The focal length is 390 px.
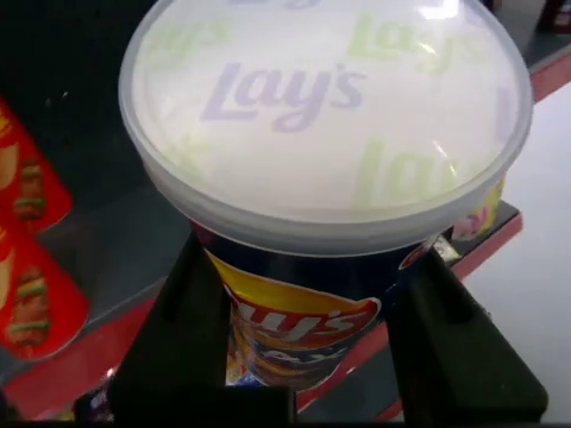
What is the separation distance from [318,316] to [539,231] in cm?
168.0

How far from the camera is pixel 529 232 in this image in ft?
4.802

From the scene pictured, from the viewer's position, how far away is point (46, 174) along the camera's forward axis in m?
0.384

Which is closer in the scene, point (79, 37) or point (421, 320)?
point (421, 320)

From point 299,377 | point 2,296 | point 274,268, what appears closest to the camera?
point 274,268

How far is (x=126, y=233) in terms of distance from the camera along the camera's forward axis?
1.239 feet

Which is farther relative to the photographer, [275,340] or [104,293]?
[104,293]

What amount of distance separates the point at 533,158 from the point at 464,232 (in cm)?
116.0

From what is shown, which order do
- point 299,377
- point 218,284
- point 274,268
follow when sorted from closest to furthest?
point 274,268, point 218,284, point 299,377

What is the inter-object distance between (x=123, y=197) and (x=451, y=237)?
26.60 inches

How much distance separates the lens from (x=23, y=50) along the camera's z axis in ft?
1.428

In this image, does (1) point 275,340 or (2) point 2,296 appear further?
(2) point 2,296

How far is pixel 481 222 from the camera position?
813mm

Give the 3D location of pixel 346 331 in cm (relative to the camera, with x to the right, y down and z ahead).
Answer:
(1.4, 2.6, 8.7)

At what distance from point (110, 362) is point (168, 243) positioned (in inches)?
4.41

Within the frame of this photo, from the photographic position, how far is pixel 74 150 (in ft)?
1.653

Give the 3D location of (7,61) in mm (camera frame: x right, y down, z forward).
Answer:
(-318, -175, 433)

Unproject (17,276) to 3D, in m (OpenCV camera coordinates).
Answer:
(-0.176, 0.041, 0.245)

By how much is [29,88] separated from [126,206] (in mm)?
207

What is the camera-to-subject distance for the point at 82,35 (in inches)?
18.13

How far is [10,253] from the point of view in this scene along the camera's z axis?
23.9 centimetres

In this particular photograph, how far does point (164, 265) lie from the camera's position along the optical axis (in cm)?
34.0

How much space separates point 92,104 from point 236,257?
20.69 inches
